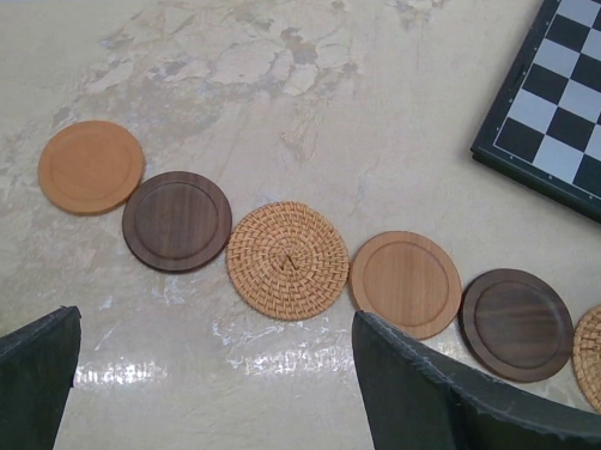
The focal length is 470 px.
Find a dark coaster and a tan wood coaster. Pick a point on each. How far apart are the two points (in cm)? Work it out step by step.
Dark coaster: at (516, 324), depth ≈ 36.3 cm
Tan wood coaster: at (91, 163), depth ≈ 39.9 cm
Difference in the image plane ≈ 36.9 cm
Depth difference = 39.9 - 36.3 = 3.6 cm
Straight-line distance = √(difference in the image plane² + depth difference²) = √(36.9² + 3.6²) = 37.1 cm
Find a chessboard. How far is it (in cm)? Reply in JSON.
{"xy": [548, 132], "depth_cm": 40.7}
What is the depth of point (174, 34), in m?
0.46
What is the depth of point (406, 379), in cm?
10.2
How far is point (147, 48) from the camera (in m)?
0.45
